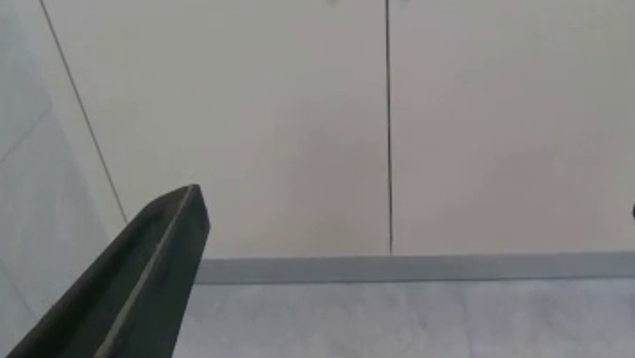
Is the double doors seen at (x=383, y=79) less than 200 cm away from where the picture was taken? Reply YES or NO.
YES
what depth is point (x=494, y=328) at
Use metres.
0.938 m
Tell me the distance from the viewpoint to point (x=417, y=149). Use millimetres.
823 mm
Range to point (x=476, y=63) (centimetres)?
73.6 cm
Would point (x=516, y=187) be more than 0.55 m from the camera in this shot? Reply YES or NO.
YES
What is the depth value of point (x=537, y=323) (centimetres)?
93.5 cm
